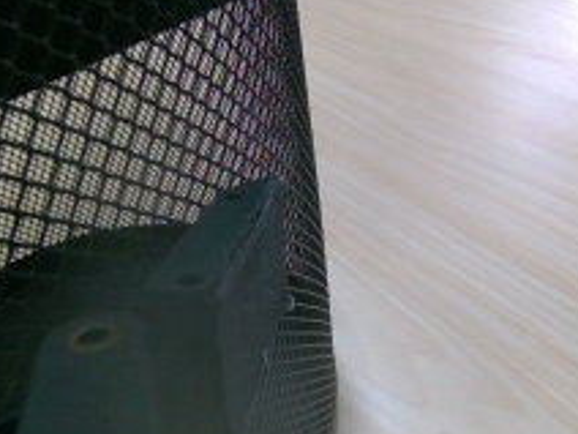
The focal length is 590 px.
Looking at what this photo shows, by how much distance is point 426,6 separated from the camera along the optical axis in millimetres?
466

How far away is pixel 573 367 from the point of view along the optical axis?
22.5 cm

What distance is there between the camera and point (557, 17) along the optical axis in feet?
1.384

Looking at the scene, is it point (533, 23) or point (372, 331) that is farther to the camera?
point (533, 23)

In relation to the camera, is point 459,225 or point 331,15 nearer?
point 459,225

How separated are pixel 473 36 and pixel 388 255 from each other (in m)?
0.221

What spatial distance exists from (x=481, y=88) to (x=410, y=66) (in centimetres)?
5.7

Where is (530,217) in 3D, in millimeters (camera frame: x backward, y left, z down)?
(-285, -122, 0)

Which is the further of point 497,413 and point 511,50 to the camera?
point 511,50

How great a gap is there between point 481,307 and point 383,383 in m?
0.056

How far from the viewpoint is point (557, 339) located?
0.234 metres

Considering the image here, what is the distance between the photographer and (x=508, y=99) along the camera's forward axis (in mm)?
357

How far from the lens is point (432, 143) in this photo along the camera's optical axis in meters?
0.340

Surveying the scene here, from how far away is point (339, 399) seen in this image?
238mm

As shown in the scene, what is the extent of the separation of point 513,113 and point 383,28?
0.146 m

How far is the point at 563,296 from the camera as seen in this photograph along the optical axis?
0.817 feet

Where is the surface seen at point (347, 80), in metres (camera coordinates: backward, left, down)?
(-0.403, -0.041, -0.094)
